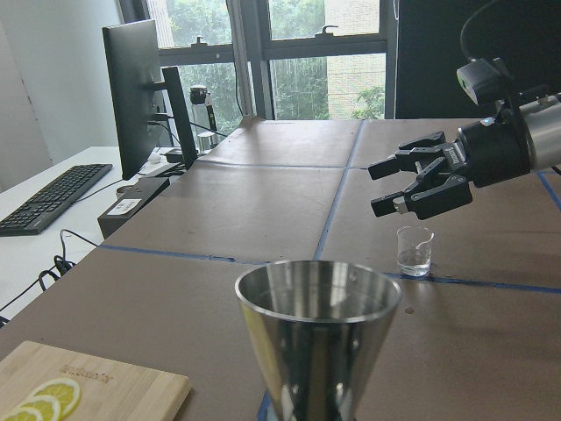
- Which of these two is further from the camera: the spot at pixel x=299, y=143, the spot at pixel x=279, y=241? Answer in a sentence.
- The spot at pixel x=299, y=143 is farther.
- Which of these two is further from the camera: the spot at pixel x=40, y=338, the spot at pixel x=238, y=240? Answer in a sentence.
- The spot at pixel x=238, y=240 is farther.
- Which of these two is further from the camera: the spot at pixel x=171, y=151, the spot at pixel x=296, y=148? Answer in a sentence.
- The spot at pixel x=171, y=151 is farther.
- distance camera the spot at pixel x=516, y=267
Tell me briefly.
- Around 58.4cm.
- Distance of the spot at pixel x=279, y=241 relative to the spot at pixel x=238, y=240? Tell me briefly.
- Just about 7.2cm.
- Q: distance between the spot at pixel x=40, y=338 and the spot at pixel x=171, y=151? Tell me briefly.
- approx 85.8cm
